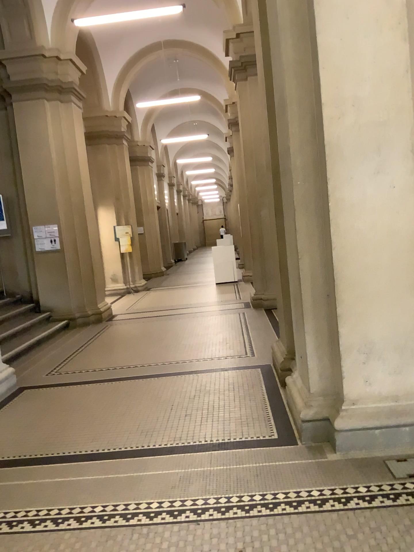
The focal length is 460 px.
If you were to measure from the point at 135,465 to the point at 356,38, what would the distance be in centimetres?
294

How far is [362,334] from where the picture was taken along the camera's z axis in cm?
287

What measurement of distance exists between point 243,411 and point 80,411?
1.46 m

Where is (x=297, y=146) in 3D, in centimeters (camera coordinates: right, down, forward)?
(58, -82, 297)

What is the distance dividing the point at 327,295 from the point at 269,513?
1333 millimetres

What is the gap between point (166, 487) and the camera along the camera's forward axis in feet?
8.71

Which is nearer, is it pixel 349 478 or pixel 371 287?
pixel 349 478

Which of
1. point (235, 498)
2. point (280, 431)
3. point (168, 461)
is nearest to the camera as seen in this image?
point (235, 498)

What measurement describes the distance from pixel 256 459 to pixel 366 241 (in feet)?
4.96

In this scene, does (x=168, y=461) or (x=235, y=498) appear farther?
(x=168, y=461)

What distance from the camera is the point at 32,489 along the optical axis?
279cm

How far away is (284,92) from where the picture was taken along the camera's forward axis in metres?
2.96

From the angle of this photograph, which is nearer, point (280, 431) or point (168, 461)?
point (168, 461)

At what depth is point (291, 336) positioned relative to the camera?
393 centimetres

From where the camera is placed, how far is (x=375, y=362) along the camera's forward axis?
2.88 metres

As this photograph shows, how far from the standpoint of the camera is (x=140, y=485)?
8.89ft

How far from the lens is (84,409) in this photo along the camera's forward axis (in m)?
4.06

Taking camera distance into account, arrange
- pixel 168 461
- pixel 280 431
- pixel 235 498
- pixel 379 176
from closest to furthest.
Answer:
pixel 235 498 → pixel 379 176 → pixel 168 461 → pixel 280 431

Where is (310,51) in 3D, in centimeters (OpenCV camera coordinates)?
(62, -135, 279)

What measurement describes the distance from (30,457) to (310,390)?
78.6 inches

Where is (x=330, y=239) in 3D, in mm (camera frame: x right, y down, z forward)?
(770, -221, 2902)

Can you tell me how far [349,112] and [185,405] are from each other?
102 inches

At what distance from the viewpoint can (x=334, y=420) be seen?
2898 mm
